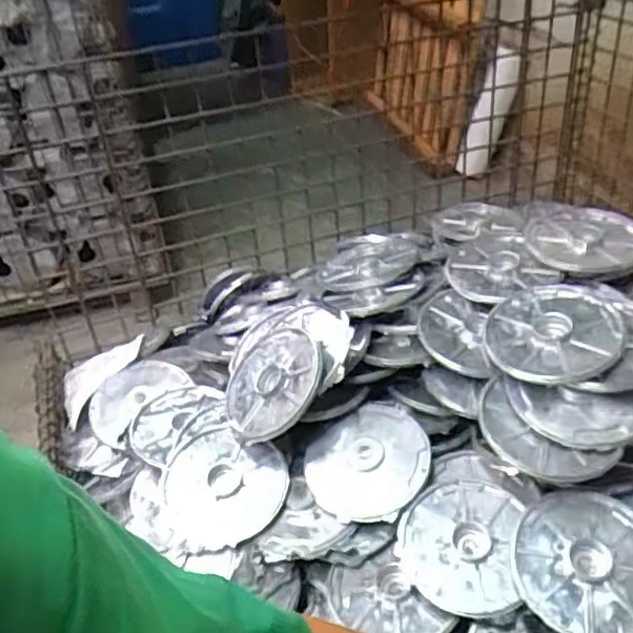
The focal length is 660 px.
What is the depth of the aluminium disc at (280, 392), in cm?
76.4
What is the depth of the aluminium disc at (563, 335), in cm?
70.3
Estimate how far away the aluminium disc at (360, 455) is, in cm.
73.6
